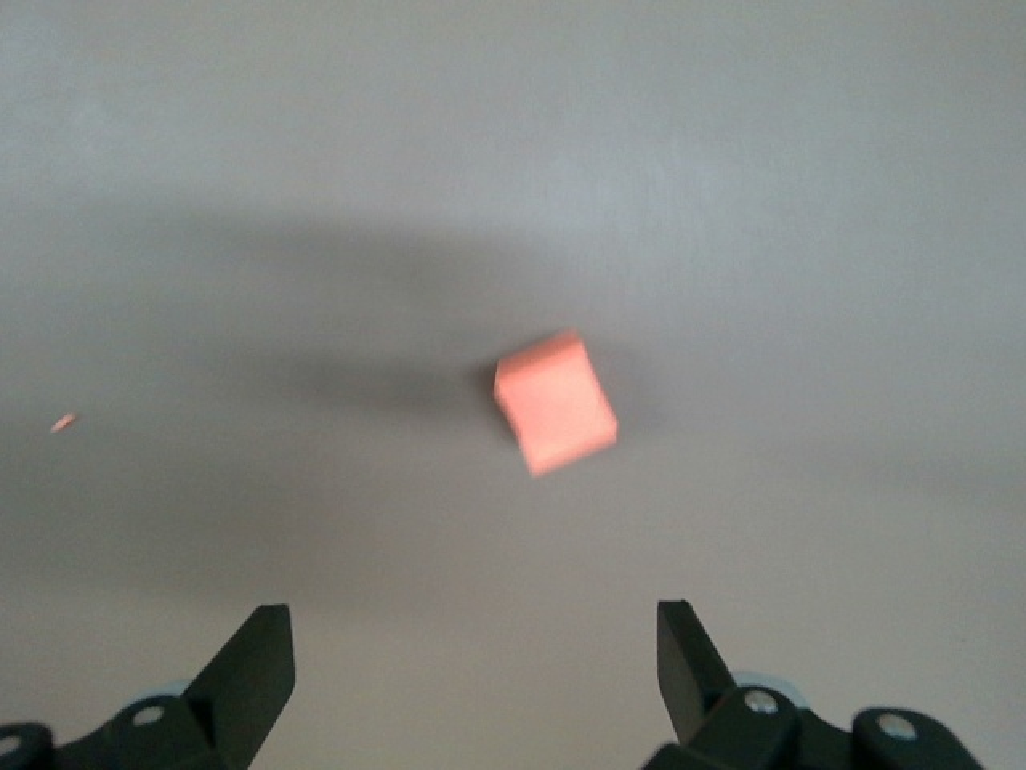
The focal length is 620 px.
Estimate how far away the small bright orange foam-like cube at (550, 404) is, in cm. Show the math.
Physical size: about 6.1 cm
Edge pixels: (510, 422), (598, 383)
Apparent size = sqrt((598 - 510)^2 + (422 - 383)^2) = 96 px
Depth = focal length * physical size / apparent size = 620 * 6.1 / 96 = 39.4 cm
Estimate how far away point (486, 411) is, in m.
0.44
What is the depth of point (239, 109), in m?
0.39
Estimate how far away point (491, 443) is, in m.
0.44
